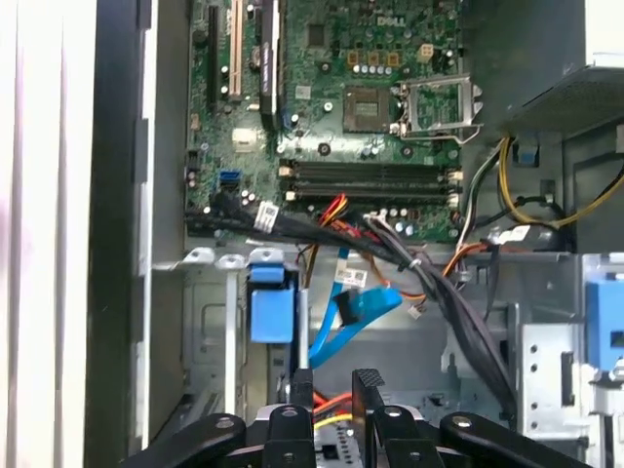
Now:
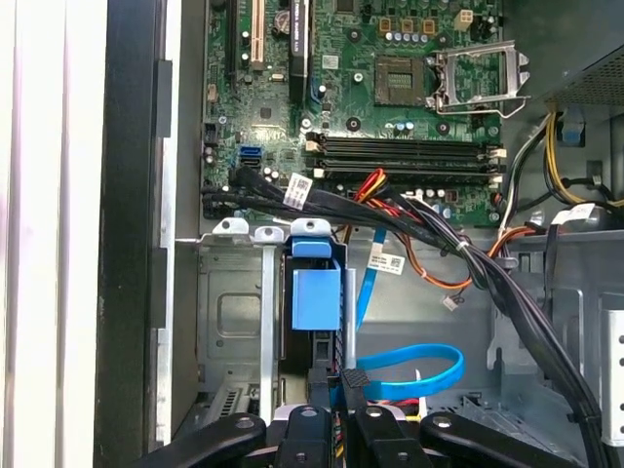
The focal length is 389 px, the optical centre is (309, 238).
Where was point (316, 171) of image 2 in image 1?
[288, 194]
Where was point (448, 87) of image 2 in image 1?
[410, 114]
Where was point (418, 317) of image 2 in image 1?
[386, 324]
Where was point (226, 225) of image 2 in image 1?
[195, 255]
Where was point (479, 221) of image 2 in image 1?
[440, 237]
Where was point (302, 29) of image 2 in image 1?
[271, 71]
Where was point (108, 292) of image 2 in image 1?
[95, 313]
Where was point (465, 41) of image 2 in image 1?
[427, 72]
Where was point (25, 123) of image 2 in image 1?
[26, 149]
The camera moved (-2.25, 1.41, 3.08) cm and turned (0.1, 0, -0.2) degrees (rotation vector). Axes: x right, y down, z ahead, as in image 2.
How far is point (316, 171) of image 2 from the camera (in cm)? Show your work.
Same point in image 1: (288, 194)
Lens distortion: small
Corrected for the turn = (288, 194) rotated by (-0.1, 0, 0.2) degrees = (288, 195)
Parallax in x = 288 - 316 = -28 px
Pixels from centre = 288 - 309 = -21 px
Depth = (focal length * move right - pixels from centre * move ahead) / parallax = (389 * (-2.25) - (-21) * 3.08) / (-28) = (-875.25 - (-64.68)) / (-28) = -810.57 / (-28) = 28.9 cm
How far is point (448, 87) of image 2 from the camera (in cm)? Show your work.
Same point in image 1: (410, 114)
Lens distortion: small
Corrected for the turn = (410, 114) rotated by (-0.1, 0, 0.2) degrees = (410, 115)
Parallax in x = 410 - 448 = -38 px
Pixels from centre = 410 - 309 = 101 px
Depth = (focal length * move right - pixels from centre * move ahead) / parallax = (389 * (-2.25) - 101 * 3.08) / (-38) = (-875.25 - 311.08) / (-38) = -1186.33 / (-38) = 31.2 cm
